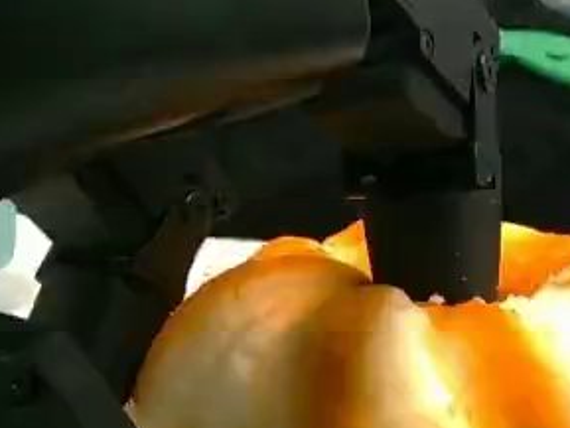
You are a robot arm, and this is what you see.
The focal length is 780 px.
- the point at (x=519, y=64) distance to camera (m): 0.761
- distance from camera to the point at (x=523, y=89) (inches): 29.8
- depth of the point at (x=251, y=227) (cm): 82.4
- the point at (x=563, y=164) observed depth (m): 0.751
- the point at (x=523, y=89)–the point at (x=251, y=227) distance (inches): 12.2
